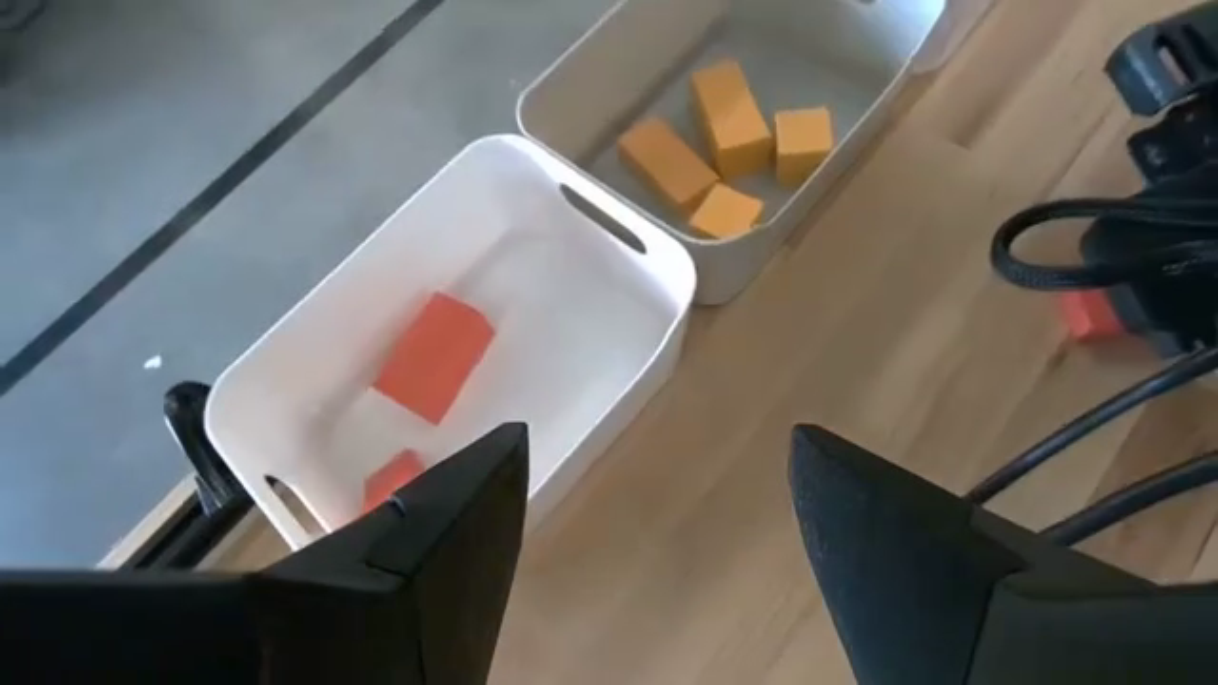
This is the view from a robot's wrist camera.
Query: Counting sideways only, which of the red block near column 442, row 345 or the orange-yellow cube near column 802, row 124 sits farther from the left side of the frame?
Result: the orange-yellow cube
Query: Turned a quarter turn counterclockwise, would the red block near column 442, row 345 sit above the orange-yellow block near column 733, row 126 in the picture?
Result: no
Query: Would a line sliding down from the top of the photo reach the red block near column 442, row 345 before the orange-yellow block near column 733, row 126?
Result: no
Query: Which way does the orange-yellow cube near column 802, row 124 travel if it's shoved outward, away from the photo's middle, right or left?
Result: right
